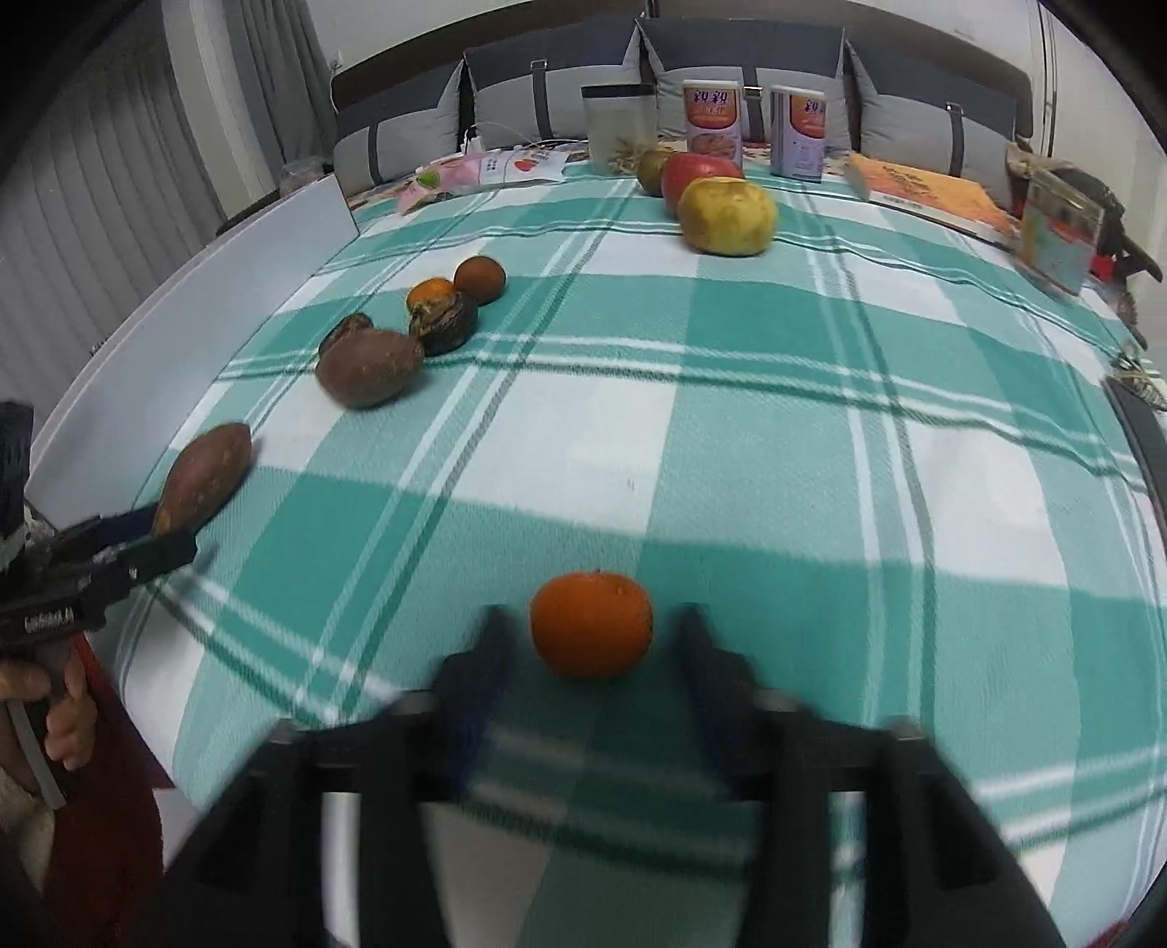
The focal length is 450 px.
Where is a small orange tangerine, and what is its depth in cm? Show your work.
Location: (591, 624)
Edge pixels: (529, 624), (653, 624)
Span in the image = 653 - 529 = 124 px
Real span: about 3.0 cm
Distance from the camera = focal length * real span / span in the image = 450 * 3.0 / 124 = 10.9 cm
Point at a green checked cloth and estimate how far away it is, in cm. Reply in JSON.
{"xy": [730, 453], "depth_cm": 15.8}
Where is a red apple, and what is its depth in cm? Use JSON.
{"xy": [694, 170], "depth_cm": 25.7}
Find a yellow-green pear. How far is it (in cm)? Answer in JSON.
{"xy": [728, 217], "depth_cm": 22.4}
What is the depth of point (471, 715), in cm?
7.6
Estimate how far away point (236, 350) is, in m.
0.31
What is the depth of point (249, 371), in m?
0.28
